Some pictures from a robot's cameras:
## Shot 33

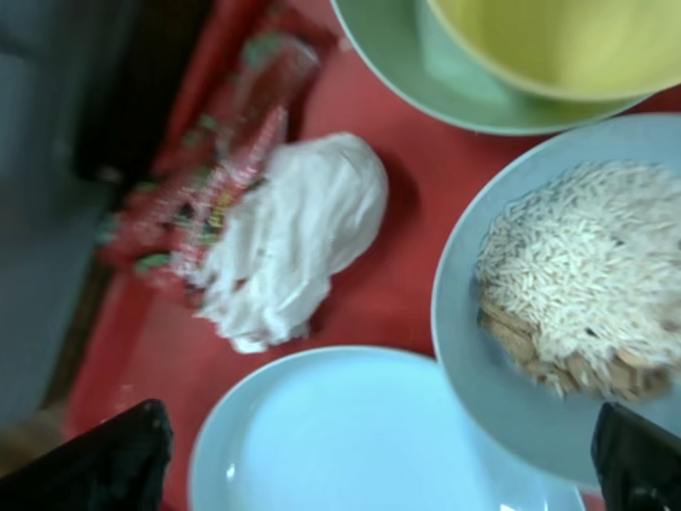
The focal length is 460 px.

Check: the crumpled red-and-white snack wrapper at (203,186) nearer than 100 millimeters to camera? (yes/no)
No.

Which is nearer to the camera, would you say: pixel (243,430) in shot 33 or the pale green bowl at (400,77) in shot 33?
The pale green bowl at (400,77) in shot 33.

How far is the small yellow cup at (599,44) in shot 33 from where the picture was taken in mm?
151 millimeters.

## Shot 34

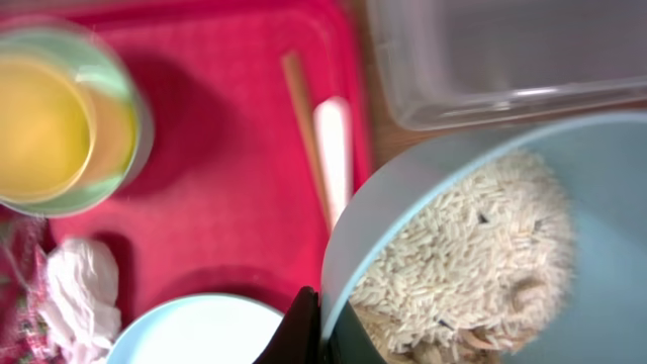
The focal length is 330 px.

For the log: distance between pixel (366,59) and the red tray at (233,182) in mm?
142 millimeters.

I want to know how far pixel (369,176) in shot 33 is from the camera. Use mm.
171 millimeters.

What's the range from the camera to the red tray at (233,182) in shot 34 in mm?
259 millimeters.

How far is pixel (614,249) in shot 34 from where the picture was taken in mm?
96 millimeters.

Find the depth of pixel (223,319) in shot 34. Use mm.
263 millimeters.

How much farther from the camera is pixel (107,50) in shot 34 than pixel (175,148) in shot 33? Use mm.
51 millimeters.

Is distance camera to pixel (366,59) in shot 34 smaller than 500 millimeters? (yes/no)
Yes.

